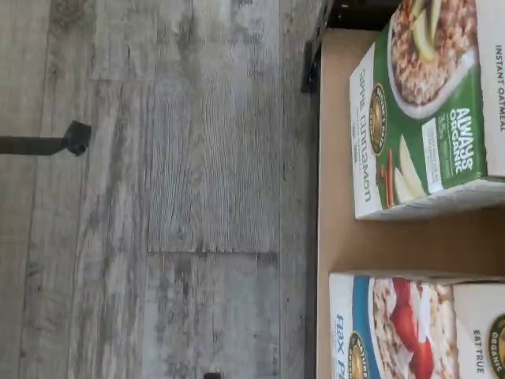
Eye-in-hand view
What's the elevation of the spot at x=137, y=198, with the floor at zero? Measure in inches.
0.0
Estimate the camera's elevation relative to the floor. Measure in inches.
19.1
